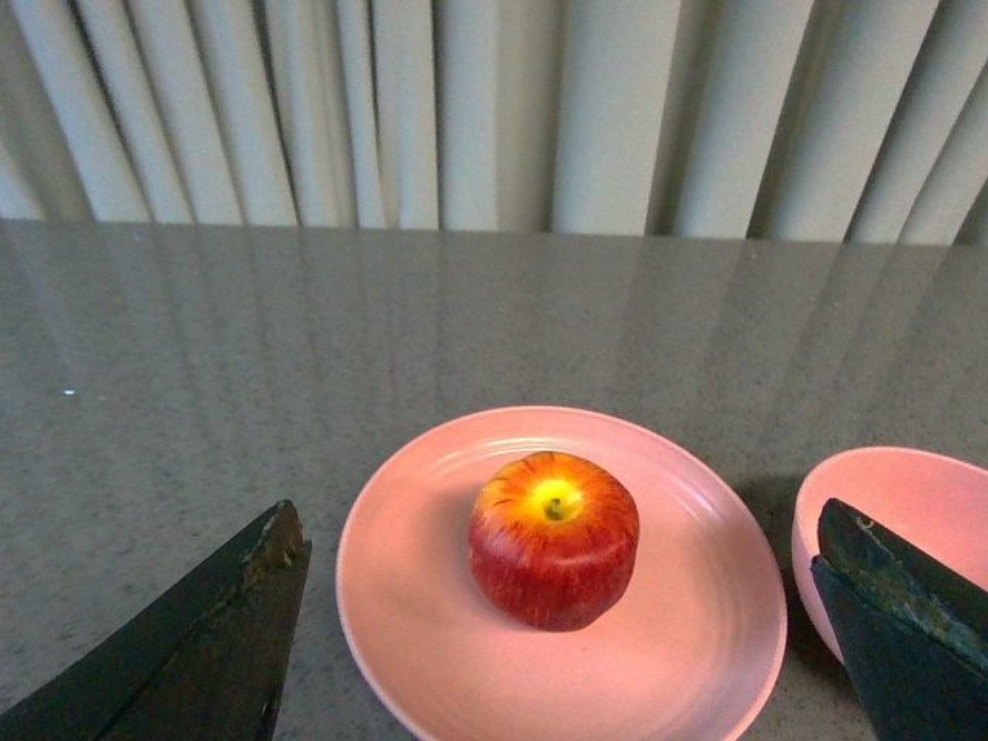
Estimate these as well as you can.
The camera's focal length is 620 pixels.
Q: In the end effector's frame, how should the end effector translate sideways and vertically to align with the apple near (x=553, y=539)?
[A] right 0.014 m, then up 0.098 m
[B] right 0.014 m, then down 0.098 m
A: B
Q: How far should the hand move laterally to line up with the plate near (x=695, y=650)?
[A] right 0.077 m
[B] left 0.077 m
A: A
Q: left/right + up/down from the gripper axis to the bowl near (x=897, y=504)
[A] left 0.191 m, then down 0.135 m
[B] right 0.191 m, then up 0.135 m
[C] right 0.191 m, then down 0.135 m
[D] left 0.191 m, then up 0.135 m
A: C
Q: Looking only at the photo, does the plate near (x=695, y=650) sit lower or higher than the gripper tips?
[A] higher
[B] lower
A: B
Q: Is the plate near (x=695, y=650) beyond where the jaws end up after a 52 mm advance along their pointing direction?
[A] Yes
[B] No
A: A
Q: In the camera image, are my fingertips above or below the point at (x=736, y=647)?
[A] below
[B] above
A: B
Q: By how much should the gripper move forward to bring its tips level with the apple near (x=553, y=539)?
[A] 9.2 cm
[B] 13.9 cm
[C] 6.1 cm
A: A
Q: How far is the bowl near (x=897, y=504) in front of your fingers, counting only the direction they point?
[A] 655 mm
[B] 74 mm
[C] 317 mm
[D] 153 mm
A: D
